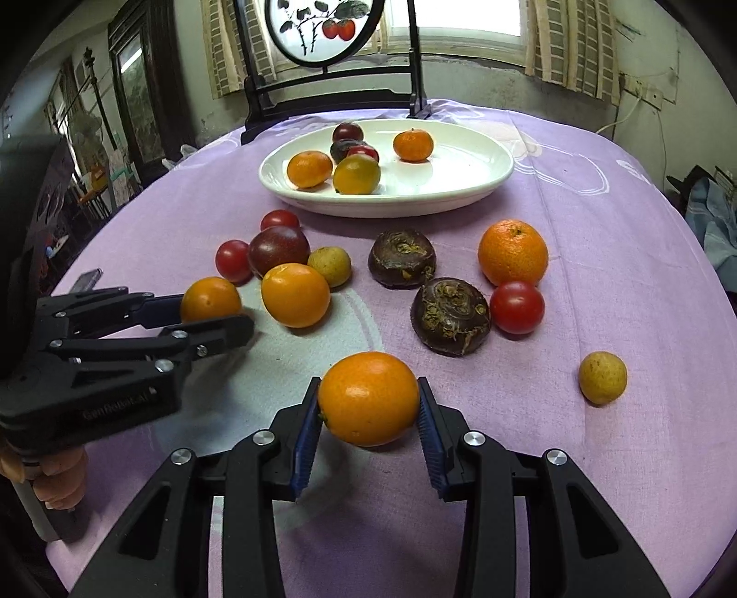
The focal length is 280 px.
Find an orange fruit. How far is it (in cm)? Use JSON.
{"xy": [369, 393], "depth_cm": 9.4}
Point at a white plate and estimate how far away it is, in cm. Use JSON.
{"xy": [466, 164], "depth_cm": 26.6}
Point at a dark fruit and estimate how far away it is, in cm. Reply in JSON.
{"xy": [449, 314], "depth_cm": 12.9}
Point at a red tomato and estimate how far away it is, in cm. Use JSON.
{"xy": [518, 304], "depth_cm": 12.9}
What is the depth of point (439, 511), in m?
0.093
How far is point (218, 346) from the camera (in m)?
0.122
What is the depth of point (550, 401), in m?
0.116
